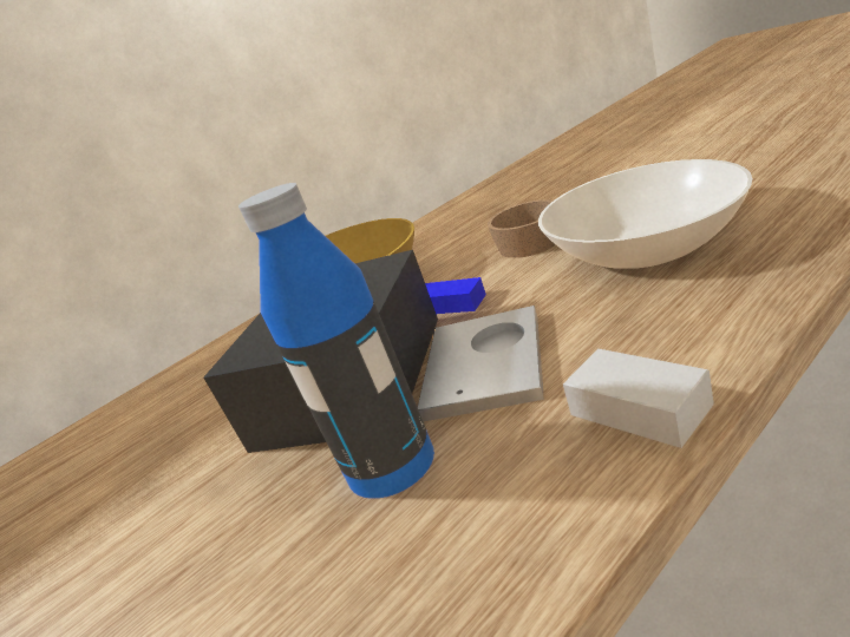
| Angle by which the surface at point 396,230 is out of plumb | 26° |
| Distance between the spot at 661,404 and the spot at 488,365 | 0.134 meters |
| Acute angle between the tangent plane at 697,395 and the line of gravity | 1° |
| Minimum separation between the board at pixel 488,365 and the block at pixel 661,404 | 0.025 meters |
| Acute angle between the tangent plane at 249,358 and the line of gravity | 90° |
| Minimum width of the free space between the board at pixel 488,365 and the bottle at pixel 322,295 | 0.011 meters |
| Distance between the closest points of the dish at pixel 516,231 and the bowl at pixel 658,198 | 0.011 meters |
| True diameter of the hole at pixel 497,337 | 0.041 meters |
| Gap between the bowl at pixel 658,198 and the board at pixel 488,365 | 0.054 meters |
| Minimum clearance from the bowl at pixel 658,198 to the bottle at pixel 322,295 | 0.185 meters |
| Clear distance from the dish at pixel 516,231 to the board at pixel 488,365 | 0.120 meters |
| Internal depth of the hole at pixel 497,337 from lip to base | 0.008 meters |
